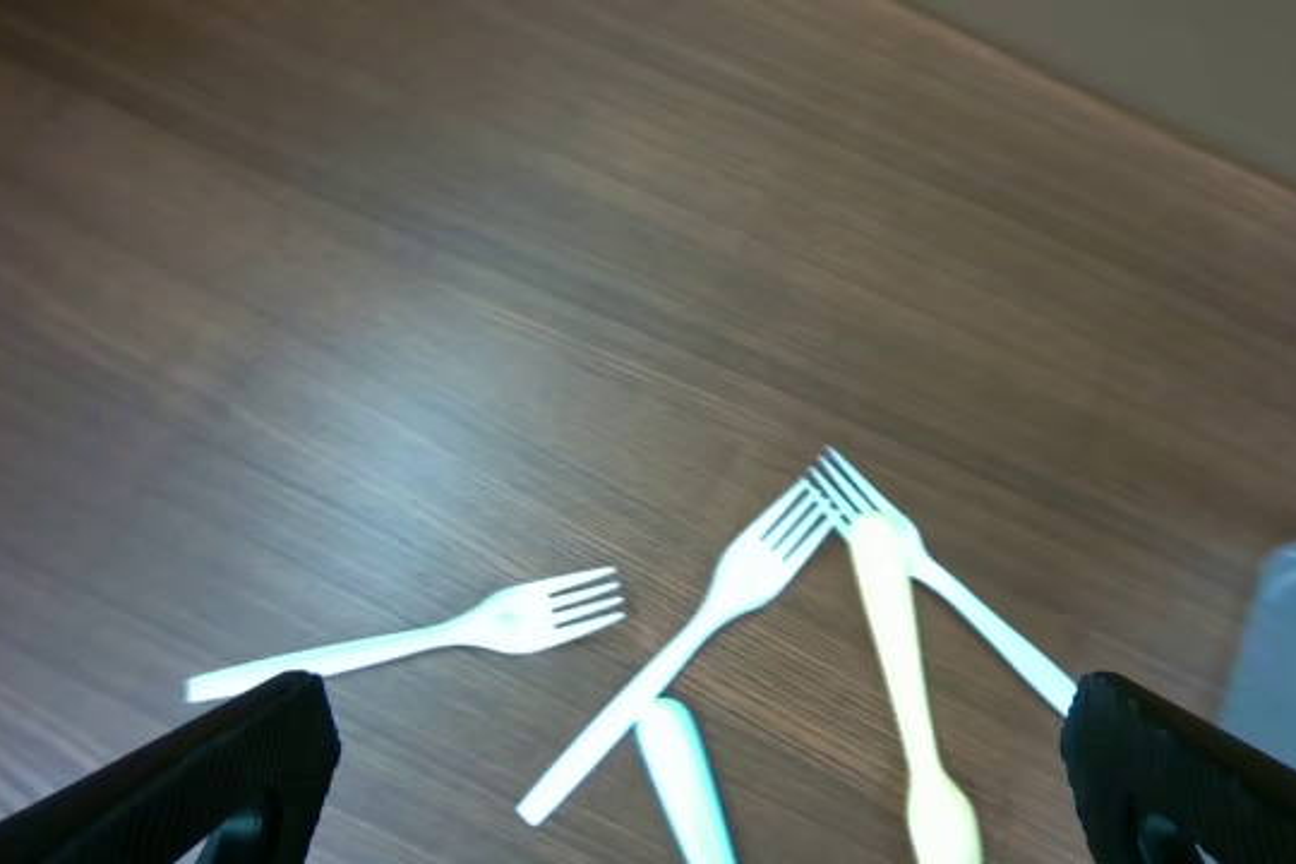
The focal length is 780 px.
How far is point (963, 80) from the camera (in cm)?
43.1
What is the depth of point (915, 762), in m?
0.306
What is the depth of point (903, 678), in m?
0.316
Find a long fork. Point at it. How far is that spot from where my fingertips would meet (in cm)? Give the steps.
Where the fingertips would meet: at (698, 709), depth ~ 9.5 cm
Long fork: at (762, 562), depth ~ 32.9 cm
Ahead = object depth - fingertip depth = 32.9 - 9.5 = 23.4 cm
Right of the fingertips ~ 2.4 cm
Down from the fingertips ~ 2.1 cm
Straight-line distance = sqrt(ahead**2 + right**2 + down**2) = sqrt(23.4**2 + 2.4**2 + 2.1**2) = 23.6 cm
